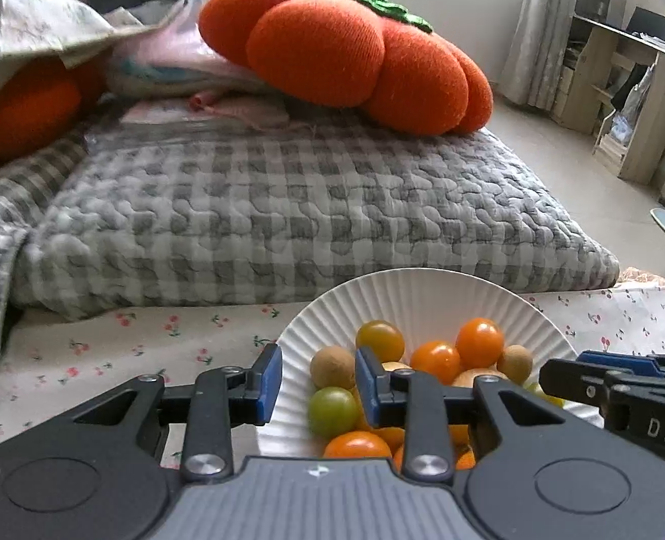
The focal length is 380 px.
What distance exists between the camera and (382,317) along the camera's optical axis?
25.6 centimetres

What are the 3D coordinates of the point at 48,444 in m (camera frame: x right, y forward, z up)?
(-0.057, 0.054, -0.036)

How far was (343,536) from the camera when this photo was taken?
4.5 cm

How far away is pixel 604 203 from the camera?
1.260 m

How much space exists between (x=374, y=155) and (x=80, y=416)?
0.324 meters

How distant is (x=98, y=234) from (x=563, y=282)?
0.419 m

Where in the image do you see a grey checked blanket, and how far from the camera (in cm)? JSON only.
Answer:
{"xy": [279, 215], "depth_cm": 28.2}

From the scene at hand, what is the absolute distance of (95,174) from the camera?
0.298 meters

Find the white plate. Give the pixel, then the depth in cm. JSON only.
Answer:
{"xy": [411, 296], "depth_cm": 26.4}

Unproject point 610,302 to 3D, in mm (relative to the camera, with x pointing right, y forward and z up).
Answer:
(294, 319, -35)

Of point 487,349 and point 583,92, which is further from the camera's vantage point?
point 583,92

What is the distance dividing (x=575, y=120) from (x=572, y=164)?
2.111ft

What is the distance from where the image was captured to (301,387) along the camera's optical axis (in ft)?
0.692

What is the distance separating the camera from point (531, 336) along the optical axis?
9.48 inches

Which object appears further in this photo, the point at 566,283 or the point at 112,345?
the point at 566,283

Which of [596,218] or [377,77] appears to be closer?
[377,77]

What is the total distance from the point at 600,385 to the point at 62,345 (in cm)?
34.6

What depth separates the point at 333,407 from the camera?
0.189m

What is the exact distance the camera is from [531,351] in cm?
23.6
